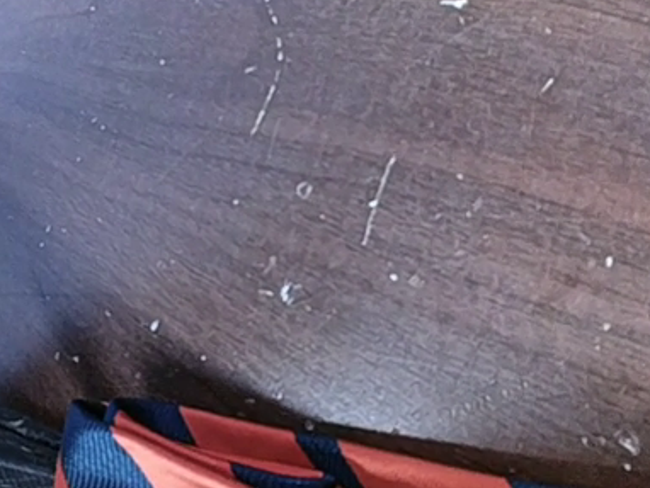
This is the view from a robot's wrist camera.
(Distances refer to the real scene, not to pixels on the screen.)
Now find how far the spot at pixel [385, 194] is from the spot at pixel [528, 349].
About 0.040 meters.
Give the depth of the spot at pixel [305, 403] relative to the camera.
About 0.113 meters.
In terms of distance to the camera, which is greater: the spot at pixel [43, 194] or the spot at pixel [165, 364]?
The spot at pixel [43, 194].
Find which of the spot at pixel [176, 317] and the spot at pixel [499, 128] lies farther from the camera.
The spot at pixel [176, 317].
